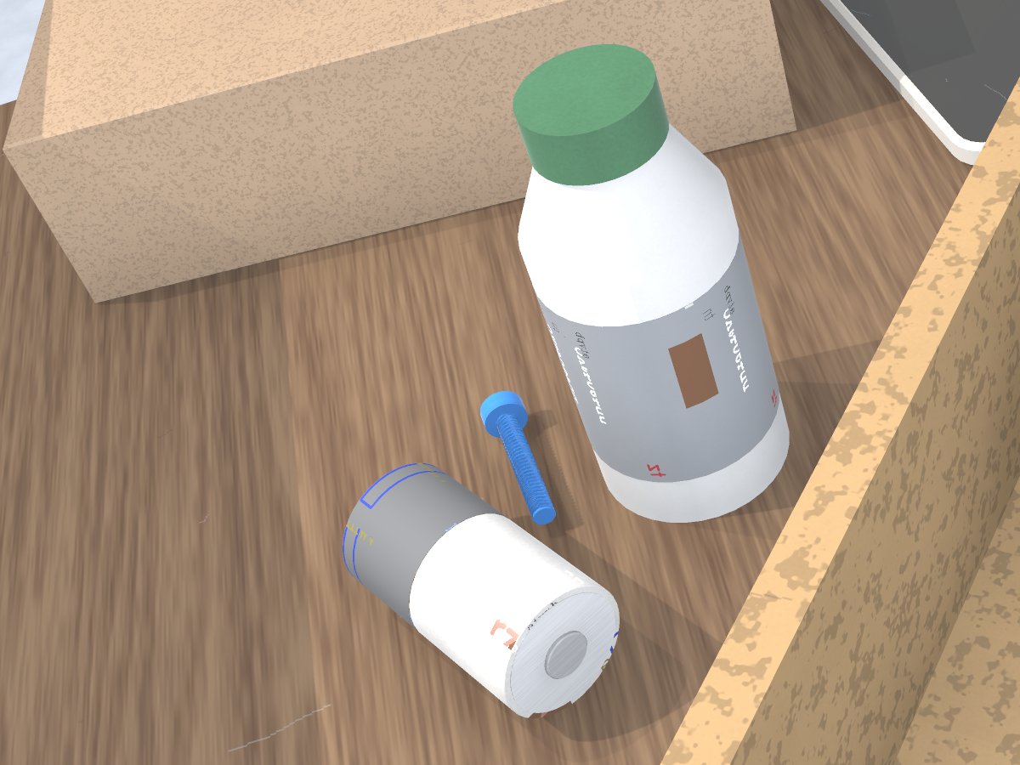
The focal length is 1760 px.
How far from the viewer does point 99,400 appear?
0.51m

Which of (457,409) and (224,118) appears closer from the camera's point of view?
(457,409)

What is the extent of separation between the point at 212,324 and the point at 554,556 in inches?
6.94

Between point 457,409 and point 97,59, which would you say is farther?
point 97,59

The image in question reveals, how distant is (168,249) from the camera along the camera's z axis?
20.93 inches

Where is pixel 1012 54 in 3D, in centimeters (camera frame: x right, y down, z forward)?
(14.1, -9.2, 49.3)

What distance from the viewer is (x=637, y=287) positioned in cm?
36.6

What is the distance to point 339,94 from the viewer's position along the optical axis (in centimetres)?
49.5

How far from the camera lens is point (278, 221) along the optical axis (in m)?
0.53

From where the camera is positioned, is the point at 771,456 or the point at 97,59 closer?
the point at 771,456

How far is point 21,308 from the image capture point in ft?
1.82

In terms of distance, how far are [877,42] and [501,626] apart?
234mm

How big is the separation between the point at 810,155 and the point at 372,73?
0.13 m

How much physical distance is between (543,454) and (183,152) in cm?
14.5

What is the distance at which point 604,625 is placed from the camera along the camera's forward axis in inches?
15.21

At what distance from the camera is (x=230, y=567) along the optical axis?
45.1cm

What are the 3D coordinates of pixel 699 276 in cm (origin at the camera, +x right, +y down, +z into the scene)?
(4.0, -2.2, 37.1)
